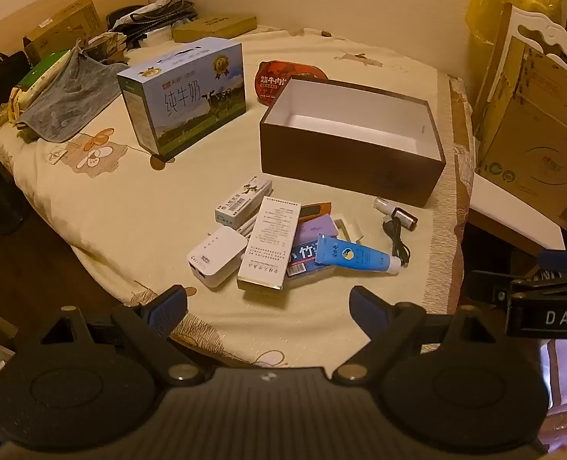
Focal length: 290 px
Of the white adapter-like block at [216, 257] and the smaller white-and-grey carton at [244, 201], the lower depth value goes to the white adapter-like block.
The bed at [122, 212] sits 19.9 inches from the camera.
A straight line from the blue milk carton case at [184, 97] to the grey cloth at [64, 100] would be 23.8 inches long.
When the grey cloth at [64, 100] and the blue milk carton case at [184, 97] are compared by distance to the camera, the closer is the blue milk carton case.
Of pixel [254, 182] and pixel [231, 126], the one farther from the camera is pixel [231, 126].
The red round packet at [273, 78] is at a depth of 27.2 inches.
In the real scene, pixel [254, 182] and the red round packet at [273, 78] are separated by 14.2 inches, point to point.
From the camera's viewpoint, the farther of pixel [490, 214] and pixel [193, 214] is pixel [490, 214].
